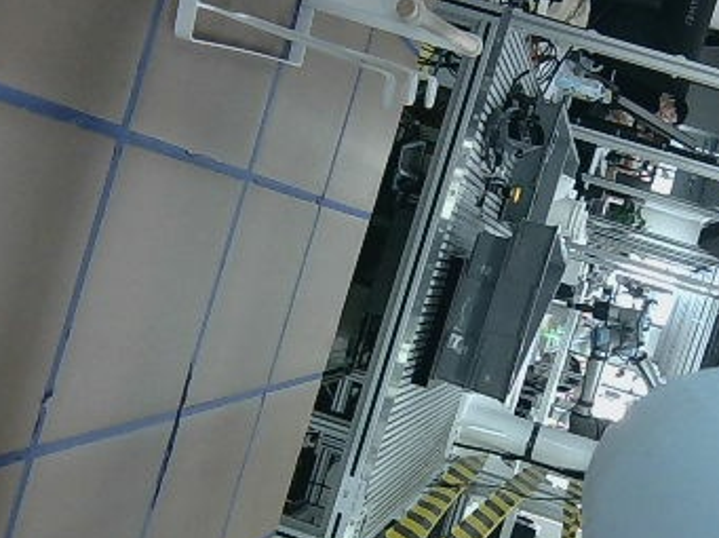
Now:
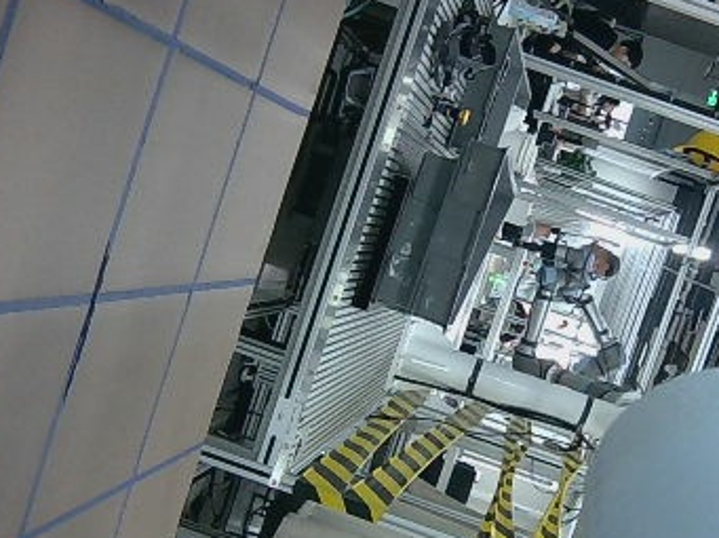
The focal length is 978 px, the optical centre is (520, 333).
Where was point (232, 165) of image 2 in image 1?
[301, 273]
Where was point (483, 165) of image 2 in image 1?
[535, 242]
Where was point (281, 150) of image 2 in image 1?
[345, 254]
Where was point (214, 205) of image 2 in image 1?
[284, 312]
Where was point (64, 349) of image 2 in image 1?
[153, 463]
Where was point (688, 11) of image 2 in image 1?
out of view
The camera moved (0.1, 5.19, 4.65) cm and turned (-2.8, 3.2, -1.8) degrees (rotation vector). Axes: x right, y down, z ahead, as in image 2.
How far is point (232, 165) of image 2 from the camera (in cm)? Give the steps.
Same point in image 1: (301, 273)
Lens distortion: small
Without the rotation = (301, 273) rotated by (2.8, -3.2, 1.8) degrees = (245, 216)
Parallax in y = 216 - 165 = 51 px
Pixels from centre = 216 - 333 = -117 px
Depth = (focal length * move down - pixels from centre * move ahead) / parallax = (978 * 5.19 - (-117) * 4.65) / 51 = (5075.82 - (-544.05)) / 51 = 5619.87 / 51 = 110.2 cm
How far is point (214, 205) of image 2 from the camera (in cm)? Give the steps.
Same point in image 1: (284, 312)
Lens distortion: small
Without the rotation = (284, 312) rotated by (2.8, -3.2, 1.8) degrees = (226, 255)
Parallax in y = 255 - 205 = 50 px
Pixels from centre = 255 - 333 = -78 px
Depth = (focal length * move down - pixels from centre * move ahead) / parallax = (978 * 5.19 - (-78) * 4.65) / 50 = (5075.82 - (-362.7)) / 50 = 5438.52 / 50 = 108.8 cm
